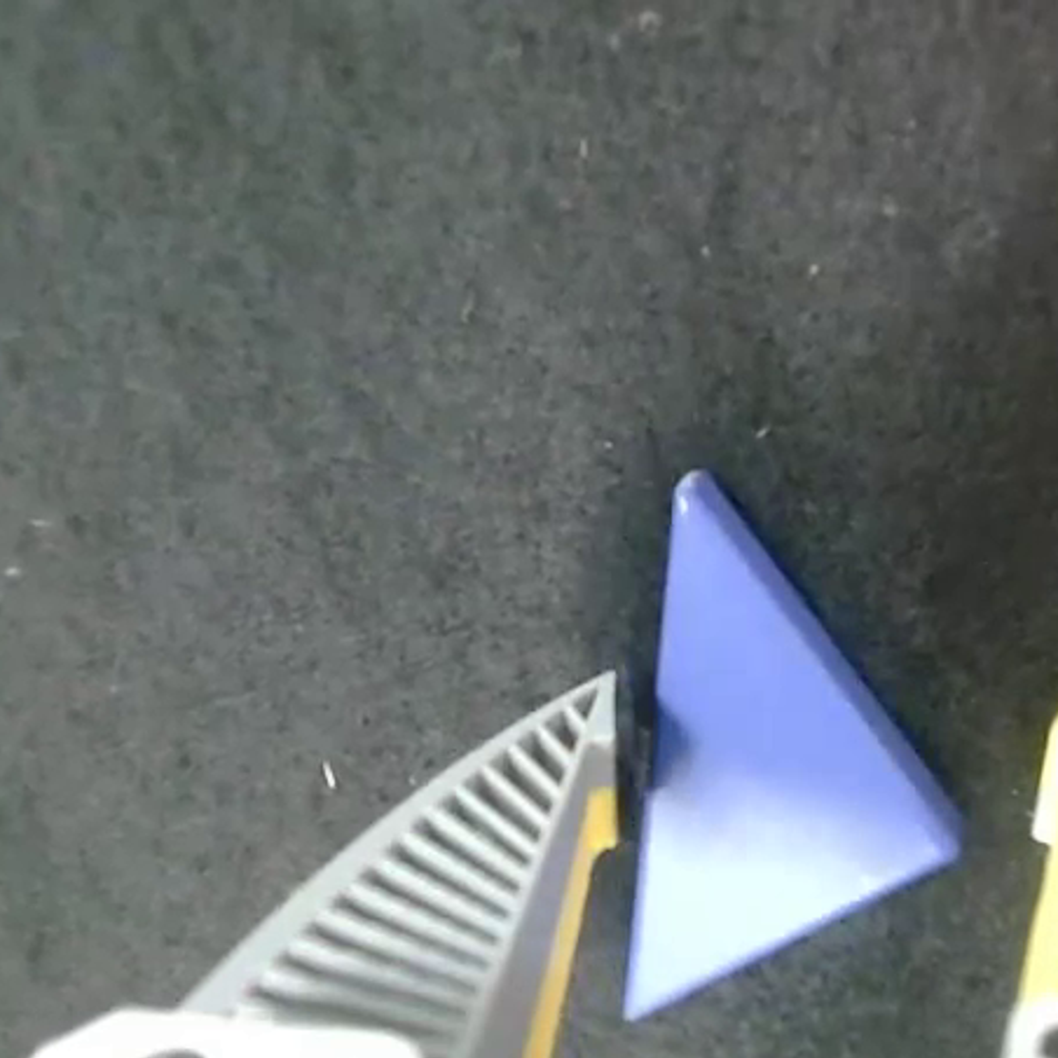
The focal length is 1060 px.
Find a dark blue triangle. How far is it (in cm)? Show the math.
Location: (768, 761)
Endpoints: (655, 744), (930, 770)
Span in the image = √((930 - 655)² + (770 - 744)²) = 276 px
Physical span ≈ 3.0 cm
Depth = focal length · physical span / span in the image = 1060 · 3.0 / 276 = 11.5 cm
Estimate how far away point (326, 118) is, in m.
0.108
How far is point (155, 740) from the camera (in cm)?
13.5
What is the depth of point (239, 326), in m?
0.116
